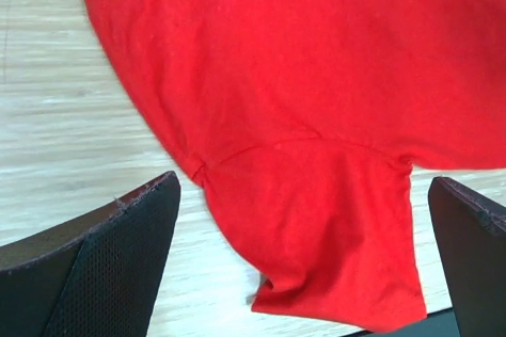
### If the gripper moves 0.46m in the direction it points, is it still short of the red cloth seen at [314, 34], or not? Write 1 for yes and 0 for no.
0

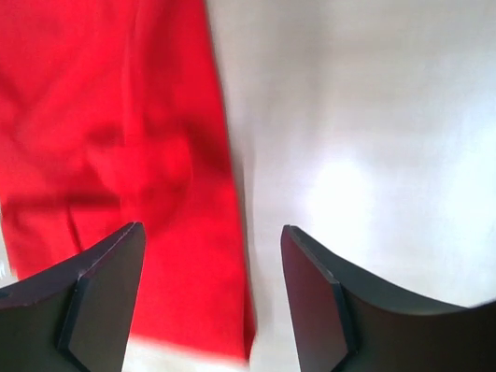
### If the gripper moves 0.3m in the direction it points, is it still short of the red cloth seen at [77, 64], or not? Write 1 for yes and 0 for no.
0

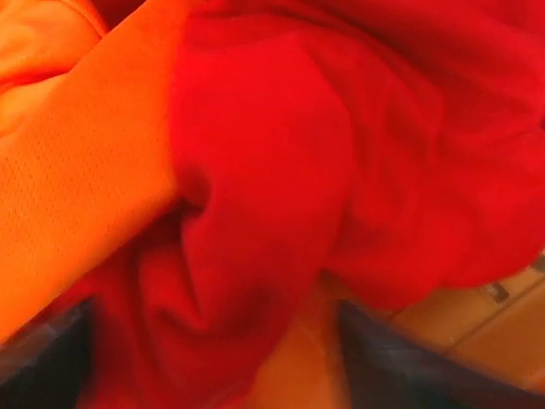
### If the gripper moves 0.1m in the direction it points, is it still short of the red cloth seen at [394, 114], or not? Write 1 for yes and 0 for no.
0

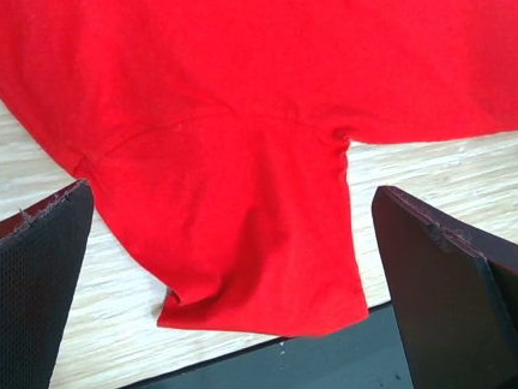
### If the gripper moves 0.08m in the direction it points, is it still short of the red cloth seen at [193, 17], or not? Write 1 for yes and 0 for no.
1

